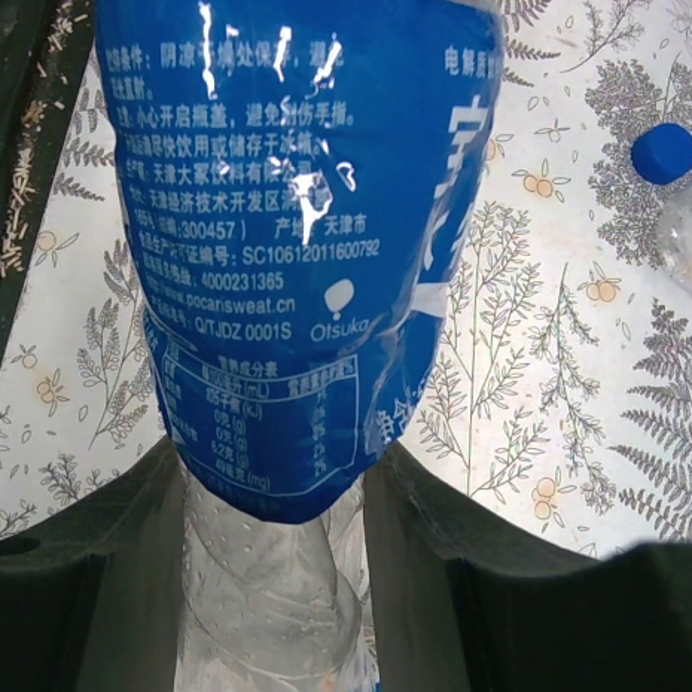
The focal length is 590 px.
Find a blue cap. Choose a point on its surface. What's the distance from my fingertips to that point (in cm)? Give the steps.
Where the fingertips would meet: pixel (280, 439), depth ≈ 14.9 cm
Blue cap: pixel (664, 155), depth ≈ 30.0 cm
Forward = object depth - fingertip depth = 30.0 - 14.9 = 15.1 cm
Right of the fingertips ≈ 19.8 cm
Down from the fingertips ≈ -12.7 cm
Straight-line distance = √(forward² + right² + down²) = √(15.1² + 19.8² + (-12.7)²) = 28.0 cm
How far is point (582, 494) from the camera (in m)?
0.270
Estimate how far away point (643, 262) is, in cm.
30.0
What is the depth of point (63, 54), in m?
0.282
